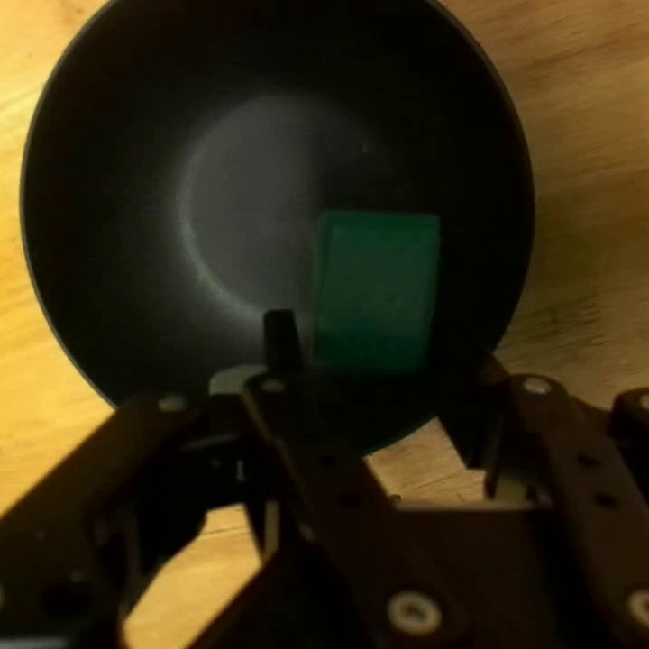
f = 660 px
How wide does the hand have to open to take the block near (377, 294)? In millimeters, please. The width of the block near (377, 294) is 30 millimeters.
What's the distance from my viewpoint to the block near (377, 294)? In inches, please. From the lens, the block near (377, 294) is about 6.3 inches away.
